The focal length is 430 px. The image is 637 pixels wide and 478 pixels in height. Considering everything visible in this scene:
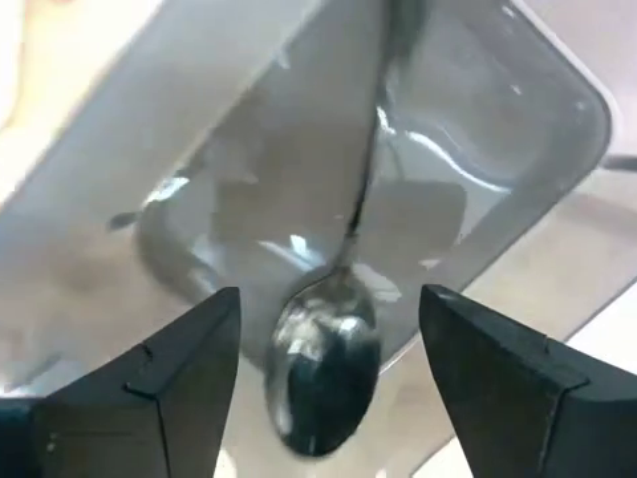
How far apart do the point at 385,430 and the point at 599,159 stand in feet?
0.48

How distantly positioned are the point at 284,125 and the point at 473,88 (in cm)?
7.5

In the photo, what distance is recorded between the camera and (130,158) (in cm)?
17.7

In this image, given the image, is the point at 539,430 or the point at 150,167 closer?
the point at 539,430

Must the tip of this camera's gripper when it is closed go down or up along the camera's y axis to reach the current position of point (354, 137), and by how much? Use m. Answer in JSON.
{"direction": "up", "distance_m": 0.058}

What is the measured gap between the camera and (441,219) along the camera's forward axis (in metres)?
0.18

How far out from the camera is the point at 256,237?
0.18 metres

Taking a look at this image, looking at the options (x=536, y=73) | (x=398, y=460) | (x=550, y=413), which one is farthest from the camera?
(x=398, y=460)

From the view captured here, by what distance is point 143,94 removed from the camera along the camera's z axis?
172 mm

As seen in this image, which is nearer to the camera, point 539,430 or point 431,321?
point 539,430

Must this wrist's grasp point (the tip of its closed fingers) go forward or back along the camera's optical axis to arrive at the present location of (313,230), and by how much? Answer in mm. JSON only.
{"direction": "forward", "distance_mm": 72}

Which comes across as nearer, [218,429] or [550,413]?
[550,413]

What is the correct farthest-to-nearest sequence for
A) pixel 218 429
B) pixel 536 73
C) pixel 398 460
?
pixel 398 460, pixel 536 73, pixel 218 429

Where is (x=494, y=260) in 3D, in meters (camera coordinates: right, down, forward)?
(0.073, 0.009, 0.183)

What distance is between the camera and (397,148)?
17.4 cm

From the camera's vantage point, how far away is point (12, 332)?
0.19 m

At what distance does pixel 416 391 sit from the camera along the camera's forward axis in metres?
0.20

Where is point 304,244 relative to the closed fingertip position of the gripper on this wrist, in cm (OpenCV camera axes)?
(-1.2, -1.5, 7.3)

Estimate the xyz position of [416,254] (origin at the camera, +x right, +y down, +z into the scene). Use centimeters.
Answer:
(4.1, 0.6, 18.3)

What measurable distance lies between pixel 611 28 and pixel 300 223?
0.14 m

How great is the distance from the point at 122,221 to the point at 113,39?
0.07m

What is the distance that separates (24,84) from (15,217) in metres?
0.06

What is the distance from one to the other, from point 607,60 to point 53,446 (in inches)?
8.04

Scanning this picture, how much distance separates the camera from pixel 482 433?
3.16 inches

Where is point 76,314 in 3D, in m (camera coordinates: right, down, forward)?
(-0.110, 0.034, 0.191)

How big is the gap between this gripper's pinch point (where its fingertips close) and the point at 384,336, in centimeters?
8.8

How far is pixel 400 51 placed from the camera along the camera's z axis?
0.548 ft
